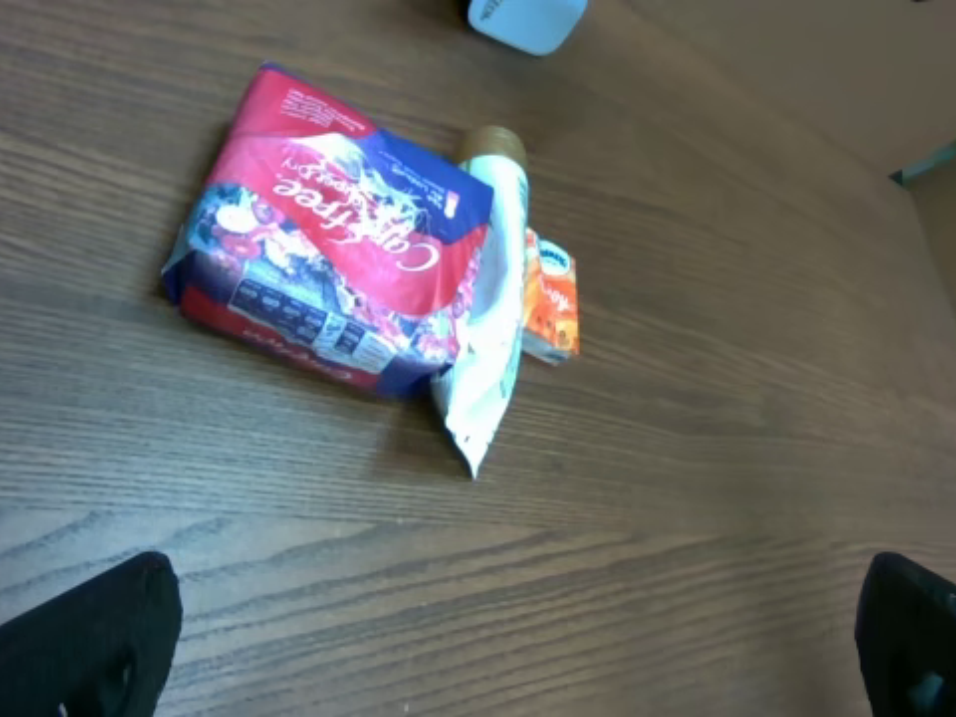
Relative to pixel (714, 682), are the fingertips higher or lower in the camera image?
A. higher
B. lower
A.
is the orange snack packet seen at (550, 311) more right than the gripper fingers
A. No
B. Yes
B.
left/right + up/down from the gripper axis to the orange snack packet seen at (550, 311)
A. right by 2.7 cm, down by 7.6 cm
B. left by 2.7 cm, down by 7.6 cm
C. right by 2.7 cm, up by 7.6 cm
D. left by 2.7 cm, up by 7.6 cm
A.
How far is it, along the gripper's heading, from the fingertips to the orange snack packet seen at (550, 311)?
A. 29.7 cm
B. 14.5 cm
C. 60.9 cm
A.
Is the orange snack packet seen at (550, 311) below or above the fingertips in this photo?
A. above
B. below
A.
